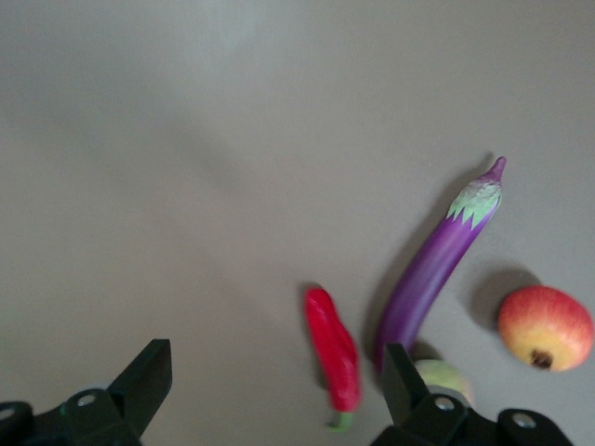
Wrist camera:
From the lens, pixel 271,383 is about 405 mm away.
Looking through the camera, pixel 191,147 is about 359 mm away.
The distance separating pixel 122,300 and pixel 573,275 is roughly 486 mm.
The distance from the camera to pixel 412,255 is 380 mm.
